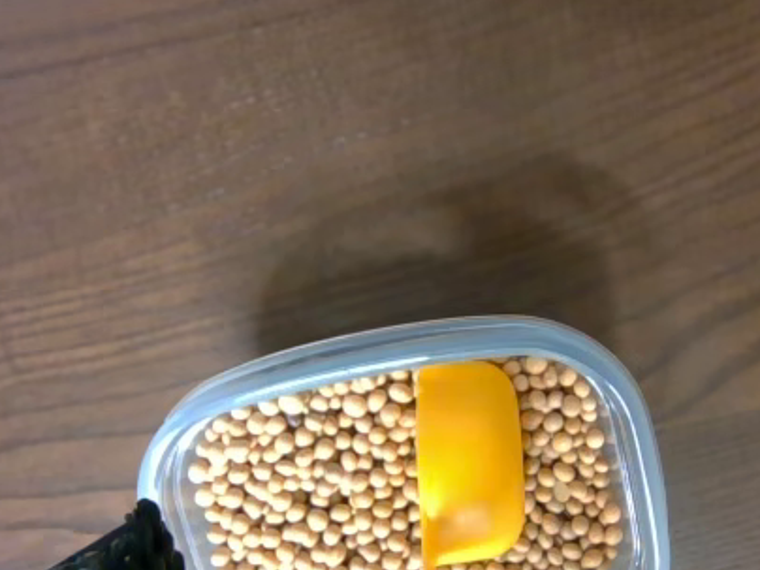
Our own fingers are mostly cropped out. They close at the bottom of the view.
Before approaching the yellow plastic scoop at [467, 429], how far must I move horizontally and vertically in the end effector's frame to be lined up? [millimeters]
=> Move 2 mm right and 35 mm down.
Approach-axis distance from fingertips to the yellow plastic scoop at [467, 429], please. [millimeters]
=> The yellow plastic scoop at [467, 429]: 83 mm.
